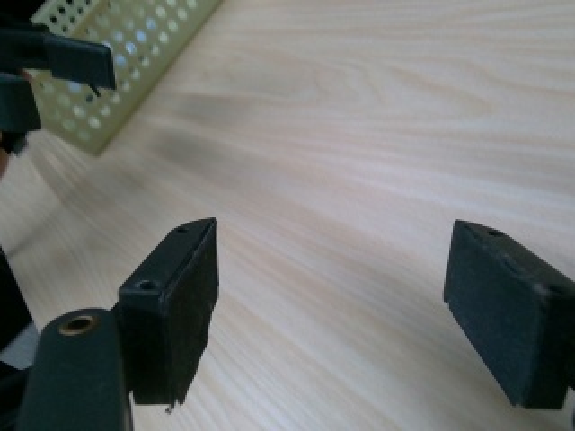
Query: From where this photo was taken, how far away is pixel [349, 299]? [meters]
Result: Approx. 0.161 meters.
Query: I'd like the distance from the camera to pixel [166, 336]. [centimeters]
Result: Approx. 6.7 centimeters.
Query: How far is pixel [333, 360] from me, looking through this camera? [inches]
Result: Approx. 6.0 inches.
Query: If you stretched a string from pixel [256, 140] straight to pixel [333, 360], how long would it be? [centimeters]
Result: Approx. 14.9 centimeters.
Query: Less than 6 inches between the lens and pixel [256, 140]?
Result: No.
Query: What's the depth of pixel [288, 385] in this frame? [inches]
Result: Approx. 6.2 inches.
